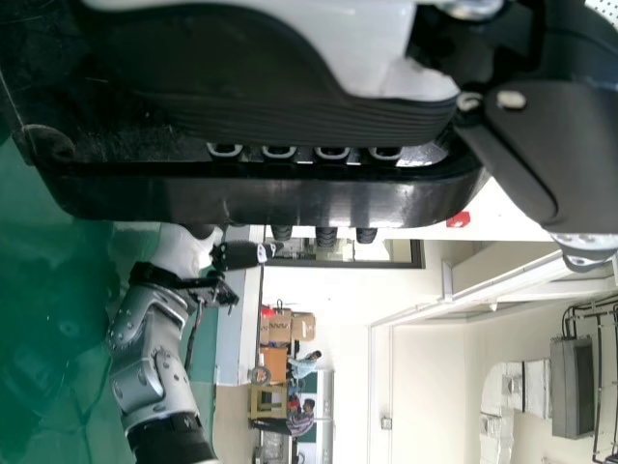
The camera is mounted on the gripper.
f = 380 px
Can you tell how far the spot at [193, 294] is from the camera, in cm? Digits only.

29.2

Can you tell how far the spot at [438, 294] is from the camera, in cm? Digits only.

312.7

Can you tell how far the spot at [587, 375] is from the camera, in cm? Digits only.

293.0

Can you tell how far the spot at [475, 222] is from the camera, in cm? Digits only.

156.7

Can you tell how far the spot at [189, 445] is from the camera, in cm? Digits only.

23.0

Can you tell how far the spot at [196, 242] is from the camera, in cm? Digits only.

30.9

